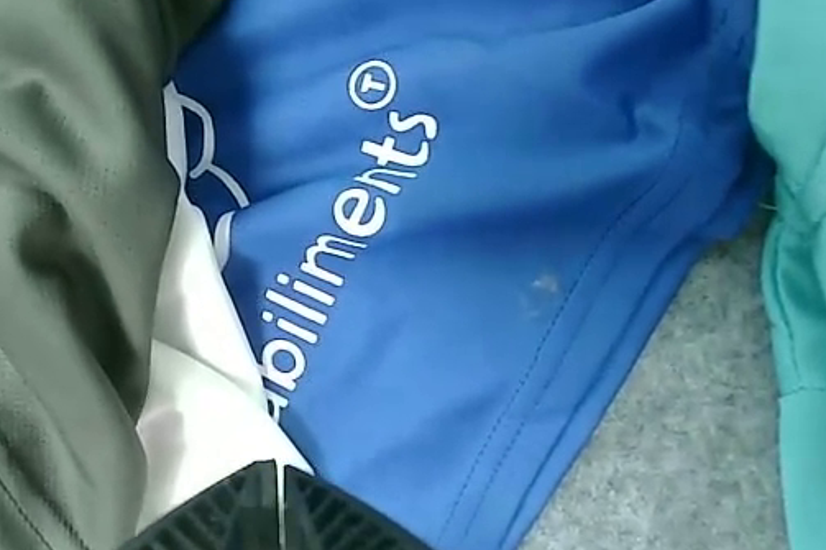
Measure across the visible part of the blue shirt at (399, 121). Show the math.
Real size ≈ 14.0 cm
Edges: (230, 2), (665, 308)
Size in pixels = √((665 − 230)² + (308 − 2)²) = 532 px
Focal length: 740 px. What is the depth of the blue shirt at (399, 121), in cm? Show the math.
Depth = focal length × real size / size in pixels = 740 × 14.0 / 532 = 19.5 cm
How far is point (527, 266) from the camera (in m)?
0.198
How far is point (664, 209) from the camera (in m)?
0.189
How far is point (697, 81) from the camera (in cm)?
17.8
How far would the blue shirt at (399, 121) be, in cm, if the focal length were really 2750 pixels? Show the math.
Depth = focal length × real size / size in pixels = 2750 × 14.0 / 532 = 72.4 cm
